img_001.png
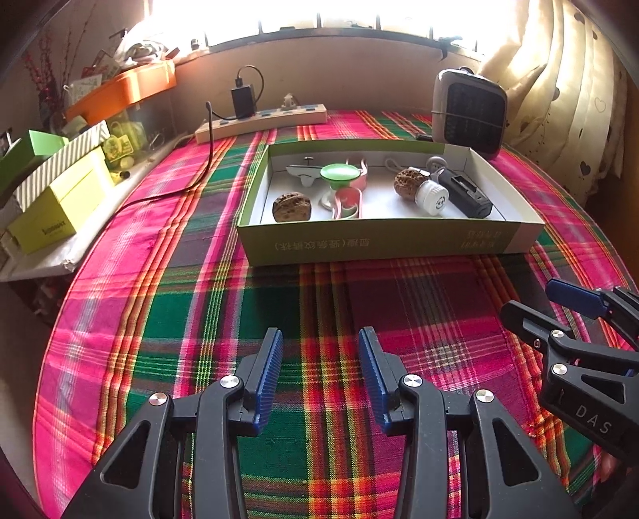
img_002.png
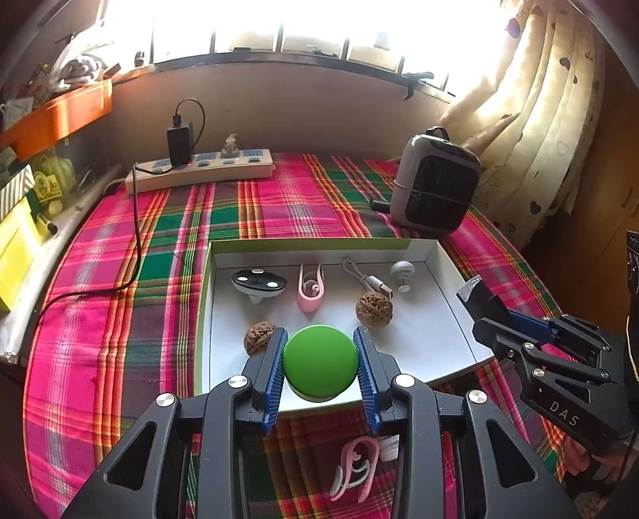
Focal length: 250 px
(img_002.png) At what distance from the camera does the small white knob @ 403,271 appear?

Approximately 23.5 cm

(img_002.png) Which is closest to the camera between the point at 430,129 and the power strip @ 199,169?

The point at 430,129

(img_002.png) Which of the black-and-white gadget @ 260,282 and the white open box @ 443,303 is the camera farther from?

The white open box

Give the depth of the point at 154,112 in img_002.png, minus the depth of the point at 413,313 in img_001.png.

21.0 cm

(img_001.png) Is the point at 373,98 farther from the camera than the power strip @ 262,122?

Yes

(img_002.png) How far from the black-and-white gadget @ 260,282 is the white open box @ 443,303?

Approximately 18.9 cm

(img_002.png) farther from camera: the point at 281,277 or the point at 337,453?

The point at 281,277

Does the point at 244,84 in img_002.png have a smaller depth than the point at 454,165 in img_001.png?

No

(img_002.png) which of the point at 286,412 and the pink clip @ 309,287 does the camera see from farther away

The pink clip @ 309,287

